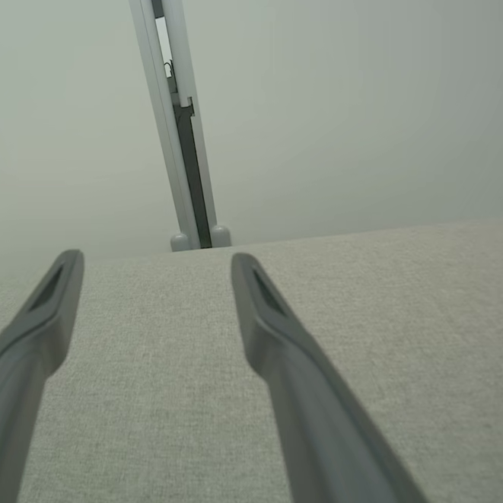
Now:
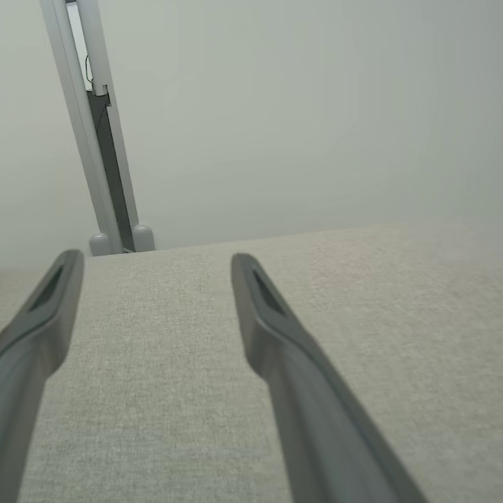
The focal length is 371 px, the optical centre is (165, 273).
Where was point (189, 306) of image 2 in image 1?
[289, 288]
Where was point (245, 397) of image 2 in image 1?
[351, 359]
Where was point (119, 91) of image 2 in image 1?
[202, 101]
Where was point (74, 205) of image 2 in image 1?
[157, 207]
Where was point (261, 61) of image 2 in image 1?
[340, 65]
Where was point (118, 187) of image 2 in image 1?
[197, 190]
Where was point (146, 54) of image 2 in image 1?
[229, 66]
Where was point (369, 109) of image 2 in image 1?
[452, 107]
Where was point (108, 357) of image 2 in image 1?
[223, 327]
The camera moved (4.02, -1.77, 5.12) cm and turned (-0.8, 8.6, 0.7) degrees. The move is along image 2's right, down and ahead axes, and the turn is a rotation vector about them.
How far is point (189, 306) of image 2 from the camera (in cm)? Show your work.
Match in image 1: (289, 288)
Lens distortion: small
With the camera's turn undone = (289, 288) rotated by (0.8, -8.6, -0.7) degrees = (230, 281)
Shift in x = 230 - 189 = 41 px
Pixels from centre = 230 - 165 = 65 px
Depth = (focal length · move right - pixels from centre · move ahead) / shift = (371 · 4.02 - 65 · 5.12) / 41 = (1491.42 - 332.8) / 41 = 1158.62 / 41 = 28.3 cm
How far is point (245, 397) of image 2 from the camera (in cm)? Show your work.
Match in image 1: (351, 359)
Lens distortion: small
With the camera's turn undone = (351, 359) rotated by (0.8, -8.6, -0.7) degrees = (286, 347)
Shift in y = 347 - 397 = -50 px
Pixels from centre = 347 - 273 = 74 px
Depth = (focal length · move down - pixels from centre · move ahead) / shift = (371 · (-1.77) - 74 · 5.12) / (-50) = (-656.67 - 378.88) / (-50) = -1035.55 / (-50) = 20.7 cm
